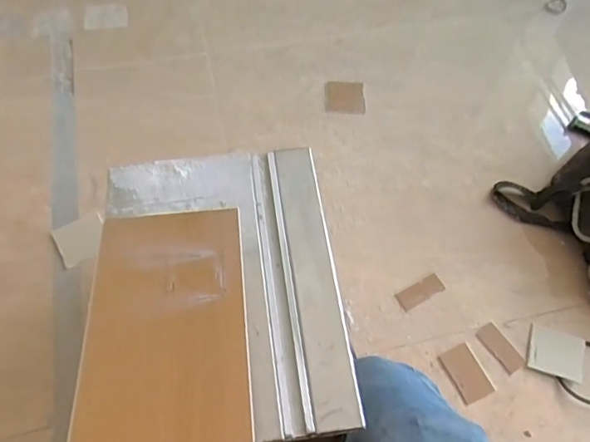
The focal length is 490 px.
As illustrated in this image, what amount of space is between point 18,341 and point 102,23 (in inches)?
31.06

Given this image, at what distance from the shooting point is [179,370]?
53.7 cm

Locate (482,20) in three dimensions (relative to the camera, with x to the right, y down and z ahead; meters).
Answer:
(0.488, -0.523, 1.281)

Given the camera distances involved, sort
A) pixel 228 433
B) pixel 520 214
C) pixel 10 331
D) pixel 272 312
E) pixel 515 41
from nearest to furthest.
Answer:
pixel 228 433
pixel 272 312
pixel 10 331
pixel 520 214
pixel 515 41

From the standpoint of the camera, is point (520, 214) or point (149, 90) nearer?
point (520, 214)

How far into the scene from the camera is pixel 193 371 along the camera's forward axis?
536mm

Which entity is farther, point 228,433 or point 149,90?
point 149,90

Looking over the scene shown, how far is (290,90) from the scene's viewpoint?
3.754ft

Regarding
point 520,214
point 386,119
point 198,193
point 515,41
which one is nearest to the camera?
point 198,193

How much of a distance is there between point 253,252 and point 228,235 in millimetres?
40

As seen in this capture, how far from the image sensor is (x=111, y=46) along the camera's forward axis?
119.2cm

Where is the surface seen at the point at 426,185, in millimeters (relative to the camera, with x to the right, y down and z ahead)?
(277, -74, 1033)

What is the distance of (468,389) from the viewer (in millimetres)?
839

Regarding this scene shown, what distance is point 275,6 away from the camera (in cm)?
128.0

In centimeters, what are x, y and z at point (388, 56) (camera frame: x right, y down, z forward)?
(23.0, -40.4, 121.0)

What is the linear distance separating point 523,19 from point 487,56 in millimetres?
171

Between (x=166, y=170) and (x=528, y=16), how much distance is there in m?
1.076

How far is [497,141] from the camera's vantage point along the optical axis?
1.062 meters

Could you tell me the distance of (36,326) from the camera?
878 millimetres

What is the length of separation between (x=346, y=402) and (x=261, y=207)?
0.279 meters

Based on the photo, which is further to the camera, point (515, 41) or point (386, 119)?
point (515, 41)

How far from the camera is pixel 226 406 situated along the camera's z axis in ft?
1.676

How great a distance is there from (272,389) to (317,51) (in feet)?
2.902
